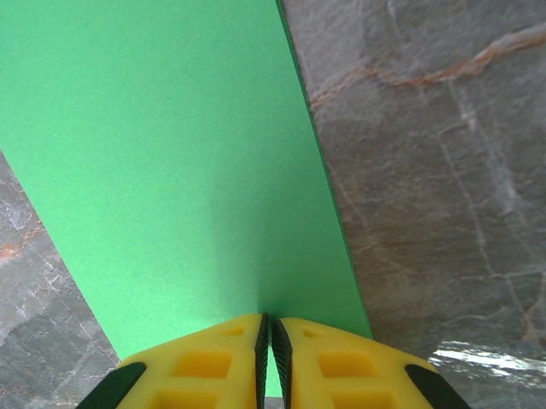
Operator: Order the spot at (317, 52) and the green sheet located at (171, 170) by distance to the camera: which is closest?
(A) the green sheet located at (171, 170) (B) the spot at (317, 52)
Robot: B
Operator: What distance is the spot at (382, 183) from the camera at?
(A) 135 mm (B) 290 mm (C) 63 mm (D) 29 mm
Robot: C
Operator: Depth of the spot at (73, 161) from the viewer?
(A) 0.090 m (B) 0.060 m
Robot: A
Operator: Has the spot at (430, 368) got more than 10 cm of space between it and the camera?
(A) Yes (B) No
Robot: B
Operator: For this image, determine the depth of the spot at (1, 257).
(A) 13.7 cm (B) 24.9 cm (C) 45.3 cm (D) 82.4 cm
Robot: A
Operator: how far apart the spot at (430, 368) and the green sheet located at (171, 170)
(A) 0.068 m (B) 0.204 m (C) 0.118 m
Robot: A
